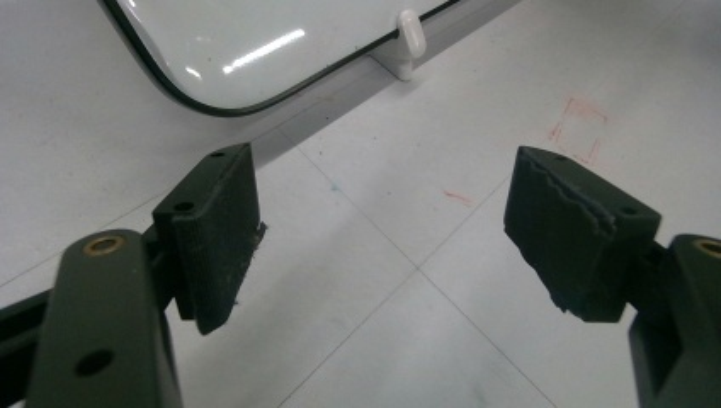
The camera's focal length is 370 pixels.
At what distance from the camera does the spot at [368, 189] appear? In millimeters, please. 168 mm
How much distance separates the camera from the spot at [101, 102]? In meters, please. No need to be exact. 0.17 m
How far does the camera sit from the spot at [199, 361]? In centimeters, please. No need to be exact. 12 cm
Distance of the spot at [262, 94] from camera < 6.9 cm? nope
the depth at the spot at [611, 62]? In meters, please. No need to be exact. 0.25 m
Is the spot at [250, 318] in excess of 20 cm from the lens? nope
